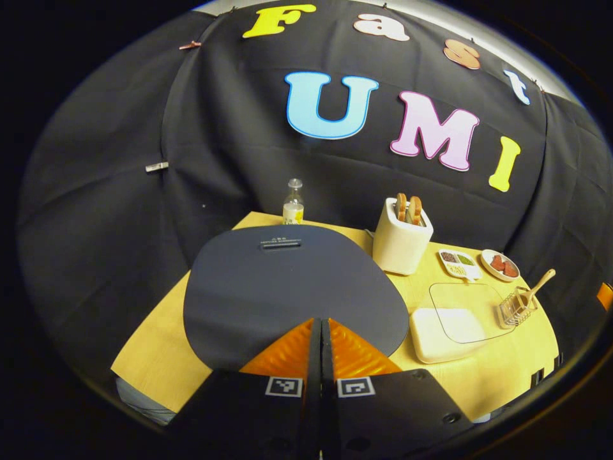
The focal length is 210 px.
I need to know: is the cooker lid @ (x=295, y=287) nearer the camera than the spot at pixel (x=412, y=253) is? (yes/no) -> Yes.
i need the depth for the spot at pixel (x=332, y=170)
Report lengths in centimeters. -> It's roughly 67.5 cm from the lens.
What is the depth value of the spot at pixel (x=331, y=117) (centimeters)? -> About 59.6 cm.
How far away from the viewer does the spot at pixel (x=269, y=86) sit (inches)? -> Its depth is about 21.9 in.
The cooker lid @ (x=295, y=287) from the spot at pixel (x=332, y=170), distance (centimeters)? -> Just about 57.7 cm.
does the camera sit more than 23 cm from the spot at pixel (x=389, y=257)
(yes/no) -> Yes.
